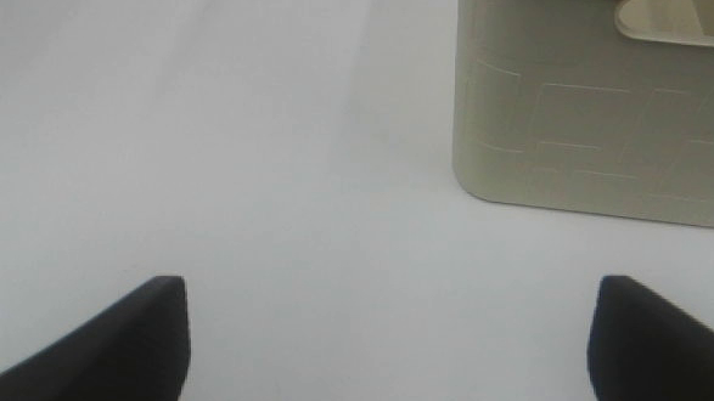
Query: Lateral shift needed to align the end effector with the beige basket @ (617, 72), in m?
Result: Right: 0.122 m.
Query: How far should the fingers shift up or down, in the wrist frame, to be in line with the beige basket @ (617, 72), in m?
Result: Up: 0.002 m.
Query: What is the projected distance from the fingertips to the beige basket @ (617, 72) along the approach direction, in m?
Result: 0.209 m.
